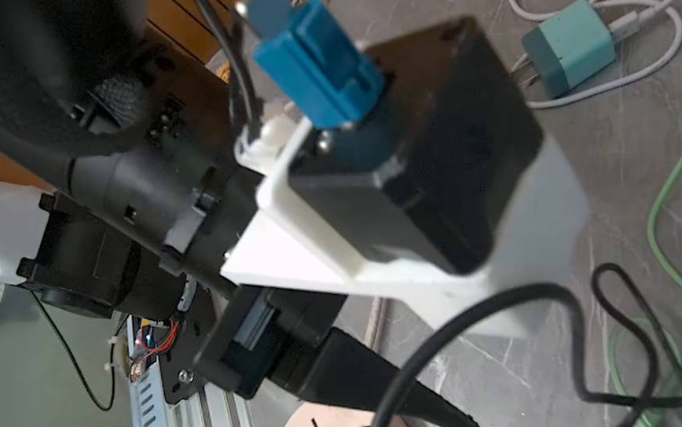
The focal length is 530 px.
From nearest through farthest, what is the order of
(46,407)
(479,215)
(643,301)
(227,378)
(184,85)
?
(479,215) < (227,378) < (184,85) < (643,301) < (46,407)

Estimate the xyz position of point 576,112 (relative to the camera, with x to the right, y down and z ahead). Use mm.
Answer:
(154, -61, 344)

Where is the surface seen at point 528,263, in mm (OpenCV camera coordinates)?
(33, 8, 90)

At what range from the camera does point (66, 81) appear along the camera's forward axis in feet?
0.43

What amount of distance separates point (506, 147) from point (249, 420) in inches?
15.05

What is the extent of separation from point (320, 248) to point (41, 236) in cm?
37.7

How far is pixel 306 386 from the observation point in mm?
144

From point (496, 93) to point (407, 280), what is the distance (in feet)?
0.11

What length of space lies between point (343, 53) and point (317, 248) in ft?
0.11

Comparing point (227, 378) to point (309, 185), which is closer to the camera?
point (309, 185)

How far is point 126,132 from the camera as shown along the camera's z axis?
6.01 inches

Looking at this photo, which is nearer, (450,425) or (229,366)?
(229,366)

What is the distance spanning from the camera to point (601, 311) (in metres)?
0.29

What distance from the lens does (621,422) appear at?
0.26 m

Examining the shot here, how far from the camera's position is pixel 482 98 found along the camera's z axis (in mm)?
82

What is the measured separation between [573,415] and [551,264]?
22.6cm

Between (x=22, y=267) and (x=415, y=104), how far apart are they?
15.91 inches

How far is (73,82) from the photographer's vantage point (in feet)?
0.44

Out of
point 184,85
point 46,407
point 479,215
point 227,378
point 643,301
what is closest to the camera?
point 479,215

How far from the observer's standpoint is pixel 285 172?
0.10 meters

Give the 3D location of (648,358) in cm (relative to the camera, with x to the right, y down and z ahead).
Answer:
(16.4, 7.1, 26.5)

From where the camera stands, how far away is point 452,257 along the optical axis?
0.08 m

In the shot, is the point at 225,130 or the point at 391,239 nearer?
the point at 391,239
